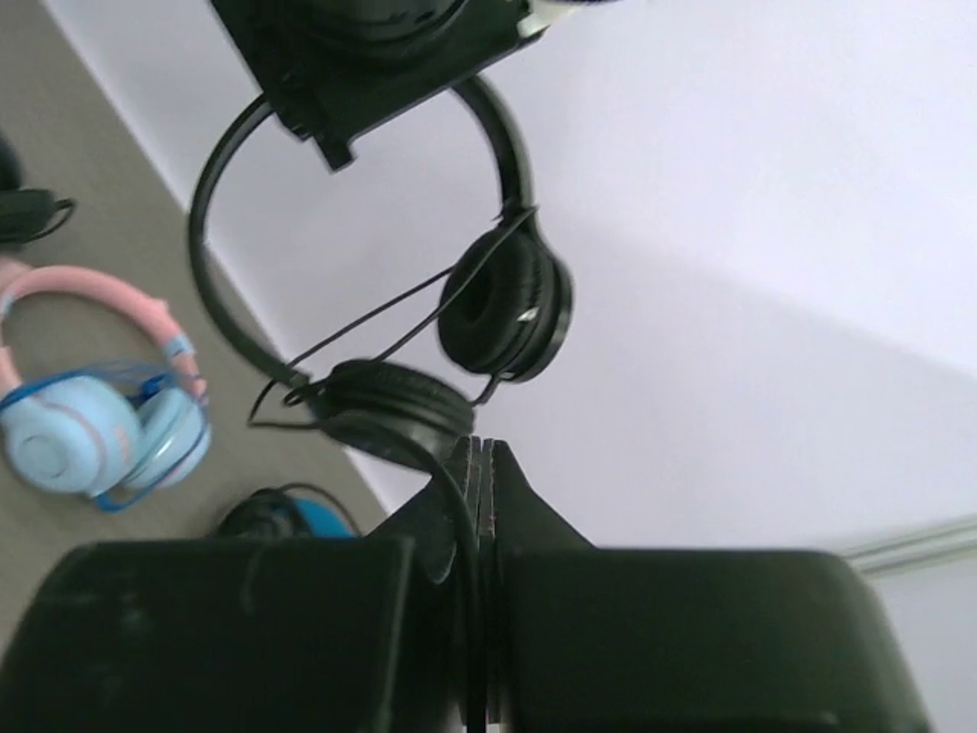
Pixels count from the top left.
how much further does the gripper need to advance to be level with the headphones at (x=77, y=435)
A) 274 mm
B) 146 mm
B) 146 mm
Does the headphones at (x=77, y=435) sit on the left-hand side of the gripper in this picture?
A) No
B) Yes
B) Yes
